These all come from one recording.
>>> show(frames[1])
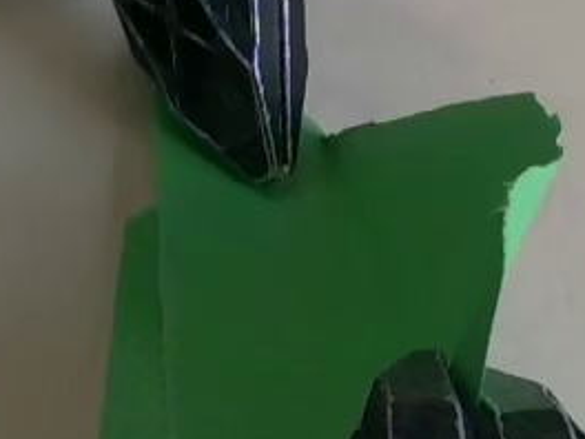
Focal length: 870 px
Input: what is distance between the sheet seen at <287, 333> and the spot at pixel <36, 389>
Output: 3.6 centimetres
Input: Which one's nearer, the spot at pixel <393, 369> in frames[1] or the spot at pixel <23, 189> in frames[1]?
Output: the spot at pixel <393, 369> in frames[1]
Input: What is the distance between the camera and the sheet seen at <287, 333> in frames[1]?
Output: 13.3 centimetres
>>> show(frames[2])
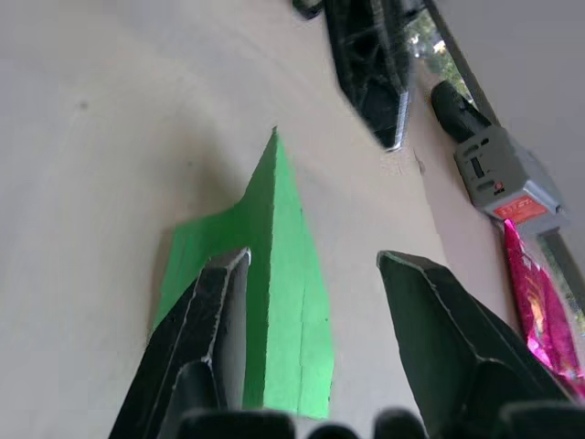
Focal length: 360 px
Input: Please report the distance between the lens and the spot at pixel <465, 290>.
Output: 7.2 centimetres
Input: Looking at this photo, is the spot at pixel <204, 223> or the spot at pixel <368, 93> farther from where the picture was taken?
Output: the spot at pixel <204, 223>
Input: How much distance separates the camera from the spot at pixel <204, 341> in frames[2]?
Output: 6.2 centimetres
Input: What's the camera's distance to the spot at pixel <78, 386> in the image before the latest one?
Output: 12.4 centimetres
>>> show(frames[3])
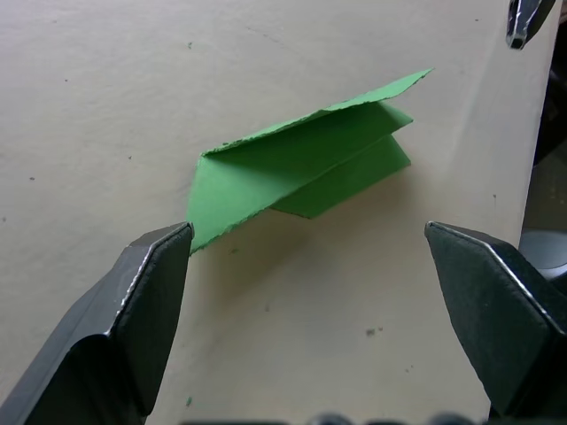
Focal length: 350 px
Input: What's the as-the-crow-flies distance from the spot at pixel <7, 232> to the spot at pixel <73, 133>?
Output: 4.9 centimetres
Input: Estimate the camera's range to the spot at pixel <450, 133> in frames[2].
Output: 52.4 centimetres
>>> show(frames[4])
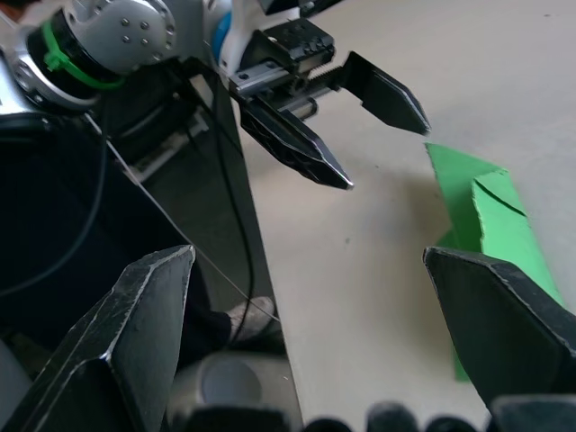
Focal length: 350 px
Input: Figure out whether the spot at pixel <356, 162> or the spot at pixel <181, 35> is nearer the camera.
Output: the spot at pixel <181, 35>
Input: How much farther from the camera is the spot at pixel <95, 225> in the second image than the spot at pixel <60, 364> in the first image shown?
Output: 2.5 centimetres
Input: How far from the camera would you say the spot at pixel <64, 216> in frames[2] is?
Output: 14.4 centimetres
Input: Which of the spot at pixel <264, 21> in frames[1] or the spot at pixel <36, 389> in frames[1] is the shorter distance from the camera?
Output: the spot at pixel <36, 389> in frames[1]
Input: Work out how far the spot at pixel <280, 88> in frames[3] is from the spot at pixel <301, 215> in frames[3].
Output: 8.3 centimetres
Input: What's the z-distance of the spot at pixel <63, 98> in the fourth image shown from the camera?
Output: 24.3 centimetres
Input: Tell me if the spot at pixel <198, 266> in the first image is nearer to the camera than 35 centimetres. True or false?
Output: true
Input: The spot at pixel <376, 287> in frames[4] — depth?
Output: 20.2 centimetres
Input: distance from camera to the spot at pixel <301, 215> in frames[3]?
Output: 16.2 centimetres
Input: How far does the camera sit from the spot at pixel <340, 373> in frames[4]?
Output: 17.7 centimetres
